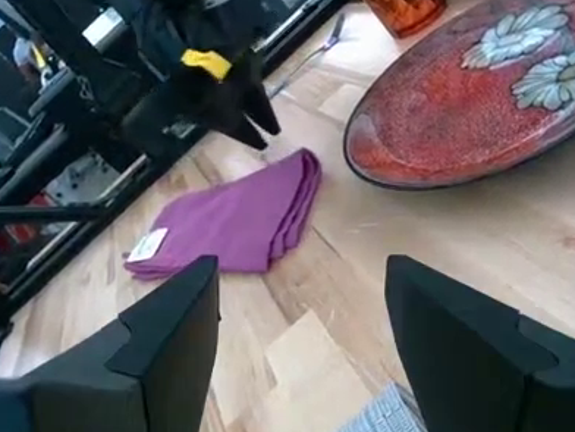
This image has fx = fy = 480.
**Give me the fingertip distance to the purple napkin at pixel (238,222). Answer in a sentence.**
From the end effector fingertips to the purple napkin at pixel (238,222) it is 357 mm.

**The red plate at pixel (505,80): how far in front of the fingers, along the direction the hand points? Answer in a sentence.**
Ignoring sideways offset, the red plate at pixel (505,80) is ahead of the fingertips along the tool axis by 251 mm.

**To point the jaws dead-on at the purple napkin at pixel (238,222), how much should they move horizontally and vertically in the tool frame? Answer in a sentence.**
To center the purple napkin at pixel (238,222) on the tool axis, the gripper moves 35 mm left and 131 mm down.

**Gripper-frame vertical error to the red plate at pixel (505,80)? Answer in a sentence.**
Measured in the wrist cam image, the red plate at pixel (505,80)'s vertical distance from the end effector's aim line is 15 mm up.

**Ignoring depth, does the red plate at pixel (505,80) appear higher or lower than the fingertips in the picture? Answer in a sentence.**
In the picture, the red plate at pixel (505,80) appears higher than the fingertips.

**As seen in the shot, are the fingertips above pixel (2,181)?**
No.

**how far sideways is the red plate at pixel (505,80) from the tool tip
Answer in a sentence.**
The left-right offset of the red plate at pixel (505,80) with respect to the end effector is 163 mm right.

